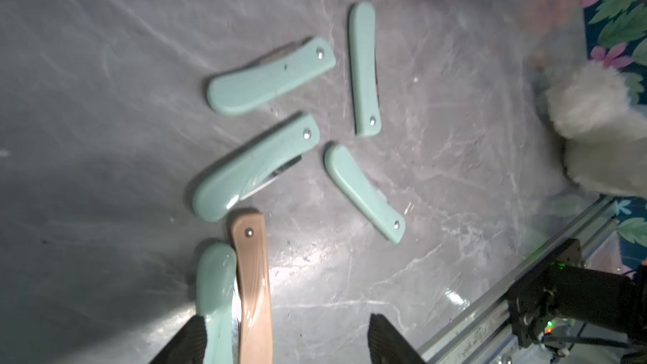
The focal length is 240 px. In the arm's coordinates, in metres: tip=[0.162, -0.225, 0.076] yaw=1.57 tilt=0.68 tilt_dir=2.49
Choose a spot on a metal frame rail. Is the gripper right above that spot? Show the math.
Metal frame rail: at (499, 328)
Going straight down, the gripper lands at: (250, 283)
Offset right in the image ~ 0.299 m
Offset up in the image ~ -0.091 m
Image right, in the arm's axes = (cos(yaw), sin(yaw)) = (cos(1.57), sin(1.57)) = (0.001, 1.000)
Image up, in the arm's axes = (-sin(yaw), cos(yaw)) = (-1.000, 0.001)
Move = offset right * image right + offset up * image up = 0.299 * (0.001, 1.000) + (-0.091) * (-1.000, 0.001) = (0.091, 0.299) m
Goal = tip + move = (0.162, -0.225) + (0.091, 0.299) = (0.253, 0.074) m
Length of the move = sqrt(0.091**2 + 0.299**2) = 0.313 m
Lined up (within 0.02 m)? 0.313 >= 0.02, so no
